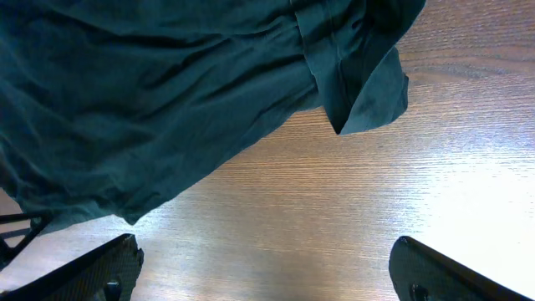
Laterally, the black garment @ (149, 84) lies away from the gripper tips by 13 centimetres left.
For the fingertips to be even with the black garment, the arm must advance 22 centimetres.
Per the wrist feed, pointing the jaws at the black garment needs a move up.
